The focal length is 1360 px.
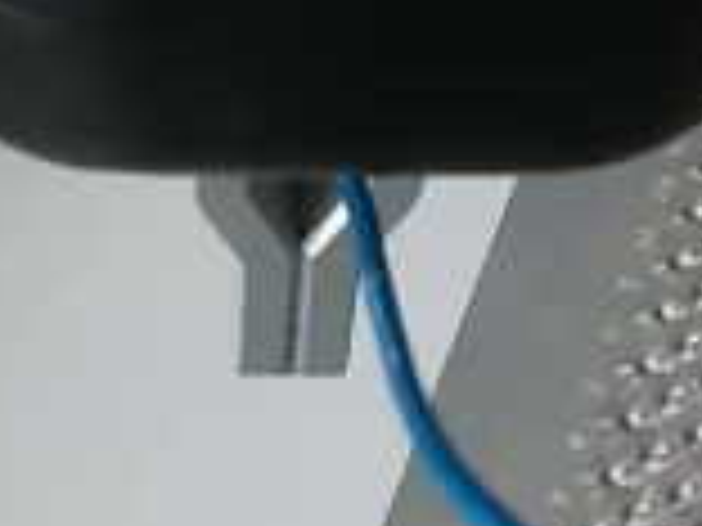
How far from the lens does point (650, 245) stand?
0.468 m

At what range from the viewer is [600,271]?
46.7 cm

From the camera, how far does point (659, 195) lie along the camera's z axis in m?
0.478

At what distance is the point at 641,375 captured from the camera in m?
0.444
